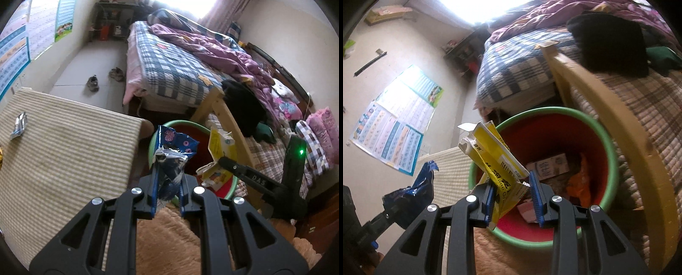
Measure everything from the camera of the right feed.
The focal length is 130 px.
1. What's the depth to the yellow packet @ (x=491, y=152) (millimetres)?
around 108 mm
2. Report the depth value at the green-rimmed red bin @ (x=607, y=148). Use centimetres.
around 13.9 cm
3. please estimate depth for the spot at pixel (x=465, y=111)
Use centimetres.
around 157.8 cm
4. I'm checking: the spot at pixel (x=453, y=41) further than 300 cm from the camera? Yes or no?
no
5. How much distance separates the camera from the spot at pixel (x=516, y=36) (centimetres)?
around 65.1 cm
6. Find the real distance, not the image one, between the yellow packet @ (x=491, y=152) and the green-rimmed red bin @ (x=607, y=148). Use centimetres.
around 14.6 cm
